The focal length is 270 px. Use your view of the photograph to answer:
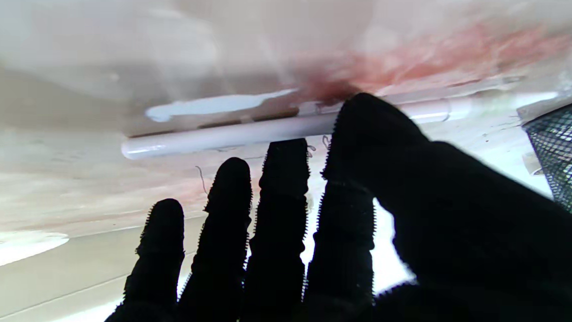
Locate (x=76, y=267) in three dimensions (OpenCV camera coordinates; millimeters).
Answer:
(-273, 139, 334)

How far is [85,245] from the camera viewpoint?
0.35 metres

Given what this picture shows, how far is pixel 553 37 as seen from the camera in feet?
0.32

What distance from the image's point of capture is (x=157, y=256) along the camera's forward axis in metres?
0.13

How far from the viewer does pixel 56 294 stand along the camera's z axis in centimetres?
31.4

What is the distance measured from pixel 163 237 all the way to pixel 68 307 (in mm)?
303

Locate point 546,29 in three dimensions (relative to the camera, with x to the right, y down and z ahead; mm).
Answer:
(82, -41, 91)

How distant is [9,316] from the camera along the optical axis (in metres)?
0.29

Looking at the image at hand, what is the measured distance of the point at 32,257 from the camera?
32.6cm

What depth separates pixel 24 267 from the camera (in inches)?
12.56

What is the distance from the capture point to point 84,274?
1.093ft

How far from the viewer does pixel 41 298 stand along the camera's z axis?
30.8 centimetres

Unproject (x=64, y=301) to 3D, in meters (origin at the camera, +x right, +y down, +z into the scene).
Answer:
(-0.274, 0.173, 0.313)
